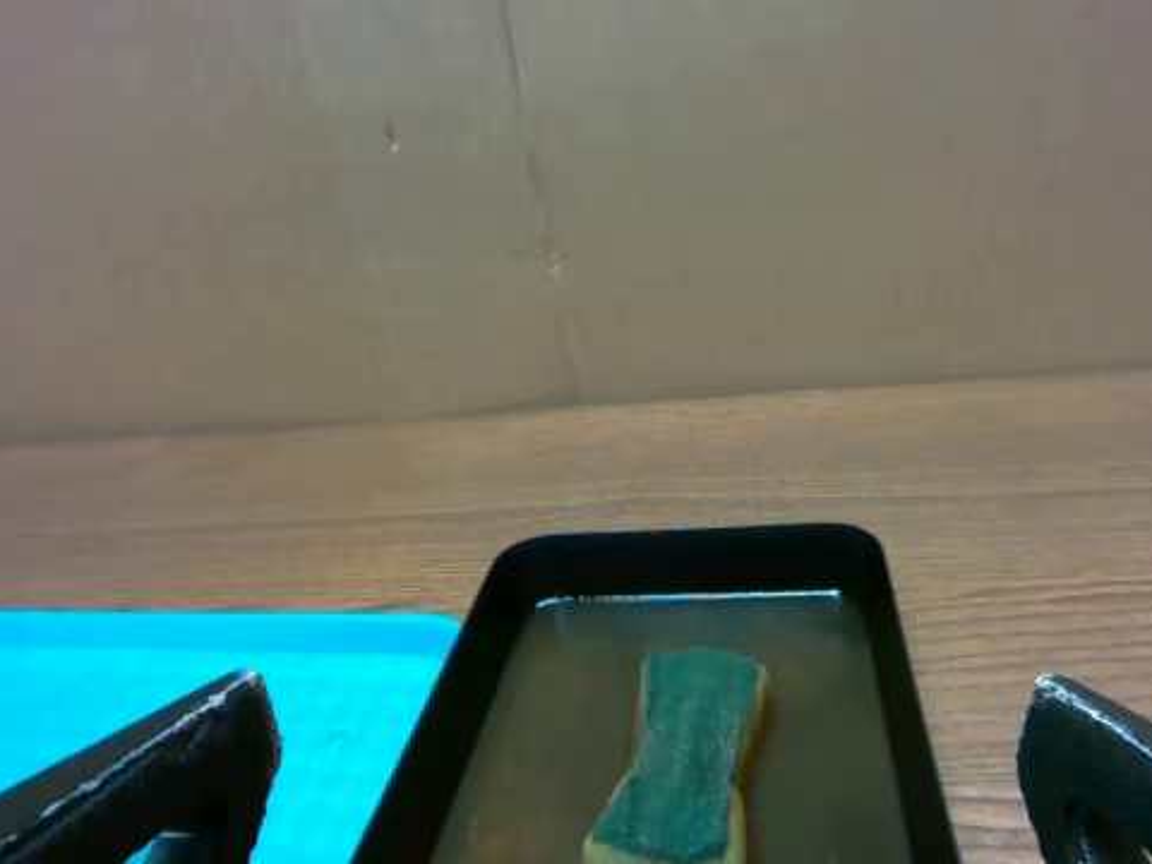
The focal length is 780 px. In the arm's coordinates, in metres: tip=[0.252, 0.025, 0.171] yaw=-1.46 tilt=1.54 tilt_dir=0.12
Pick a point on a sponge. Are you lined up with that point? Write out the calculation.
Sponge: at (675, 817)
Going straight down, the gripper lands: below the picture
Offset right in the picture ~ -0.009 m
Offset up in the picture ~ 0.105 m
Picture right, in the arm's axes = (cos(yaw), sin(yaw)) = (cos(-1.46), sin(-1.46)) = (0.111, -0.994)
Picture up, in the arm's axes = (-sin(yaw), cos(yaw)) = (0.994, 0.111)
Move = offset right * picture right + offset up * picture up = -0.009 * (0.111, -0.994) + 0.105 * (0.994, 0.111) = (0.103, 0.021) m
Goal = tip + move = (0.252, 0.025) + (0.103, 0.021) = (0.355, 0.046) m
Length of the move = sqrt(0.103**2 + 0.021**2) = 0.105 m
Lined up (within 0.02 m)? 0.105 >= 0.02, so no
